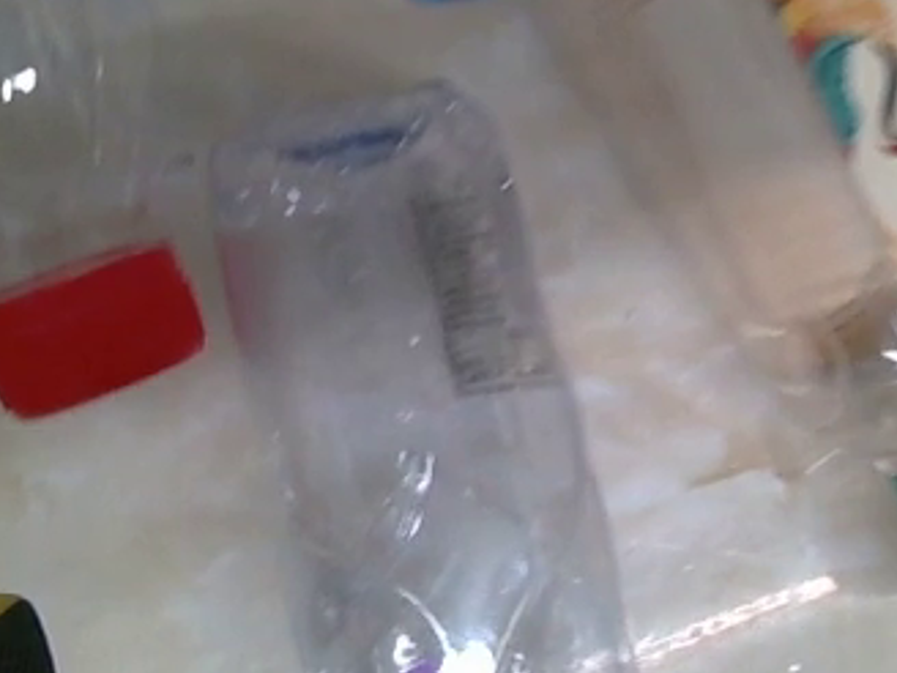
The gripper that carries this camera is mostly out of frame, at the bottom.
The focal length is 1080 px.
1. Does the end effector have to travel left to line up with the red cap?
Yes
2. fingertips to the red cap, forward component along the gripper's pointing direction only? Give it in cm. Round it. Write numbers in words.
Six centimetres
